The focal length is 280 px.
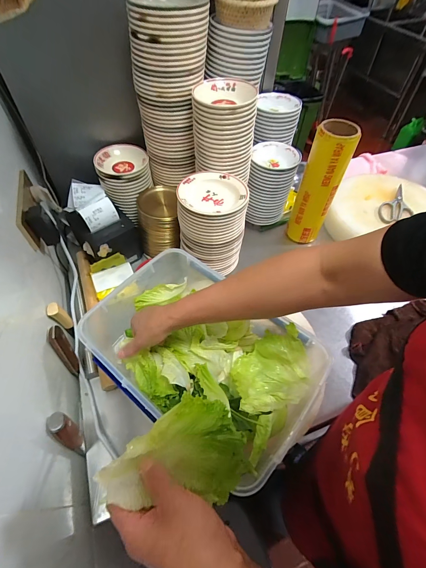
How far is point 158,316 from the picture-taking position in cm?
41.1

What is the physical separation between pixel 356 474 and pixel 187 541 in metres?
0.187

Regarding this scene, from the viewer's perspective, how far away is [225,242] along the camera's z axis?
620 millimetres

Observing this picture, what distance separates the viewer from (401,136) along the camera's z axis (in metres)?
2.022

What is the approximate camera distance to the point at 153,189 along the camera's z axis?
719 millimetres

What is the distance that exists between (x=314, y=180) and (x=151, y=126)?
390 mm

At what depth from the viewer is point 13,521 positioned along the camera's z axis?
29.4 cm

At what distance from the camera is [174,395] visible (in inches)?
18.01

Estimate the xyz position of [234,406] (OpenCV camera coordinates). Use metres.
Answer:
(0.034, 0.191, 0.436)

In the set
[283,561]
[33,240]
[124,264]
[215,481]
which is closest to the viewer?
[215,481]

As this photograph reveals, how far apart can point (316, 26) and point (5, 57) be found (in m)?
2.383

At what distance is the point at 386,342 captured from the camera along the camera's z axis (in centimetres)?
60.3

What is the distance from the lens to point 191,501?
0.244 meters

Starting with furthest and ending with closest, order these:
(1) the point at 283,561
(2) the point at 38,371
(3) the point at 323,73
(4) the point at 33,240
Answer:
(3) the point at 323,73 > (1) the point at 283,561 > (4) the point at 33,240 > (2) the point at 38,371

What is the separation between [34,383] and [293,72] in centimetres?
262.4

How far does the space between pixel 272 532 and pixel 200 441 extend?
938 mm

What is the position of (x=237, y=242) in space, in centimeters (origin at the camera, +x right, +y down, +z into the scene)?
(5.6, -9.4, 63.7)

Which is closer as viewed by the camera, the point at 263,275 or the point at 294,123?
the point at 263,275

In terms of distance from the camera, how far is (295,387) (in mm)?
421

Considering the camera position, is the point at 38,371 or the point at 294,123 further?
the point at 294,123

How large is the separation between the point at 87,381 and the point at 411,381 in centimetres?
54.5

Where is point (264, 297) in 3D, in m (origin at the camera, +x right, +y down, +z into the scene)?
(0.069, 0.017, 0.370)

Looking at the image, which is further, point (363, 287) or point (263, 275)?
point (263, 275)
